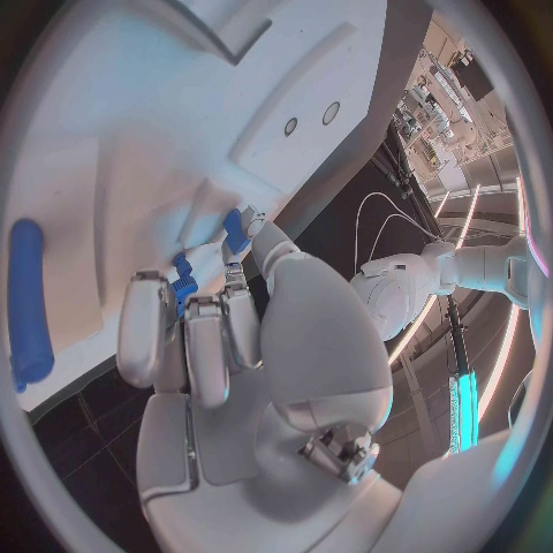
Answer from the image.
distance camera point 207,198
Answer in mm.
96mm or so.

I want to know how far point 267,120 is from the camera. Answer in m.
0.075m from the camera.

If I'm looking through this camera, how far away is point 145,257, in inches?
About 3.6in.

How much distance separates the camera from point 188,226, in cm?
Approximately 10.4cm.

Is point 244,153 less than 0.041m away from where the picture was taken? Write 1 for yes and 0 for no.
0

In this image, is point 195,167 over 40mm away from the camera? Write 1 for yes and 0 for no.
1

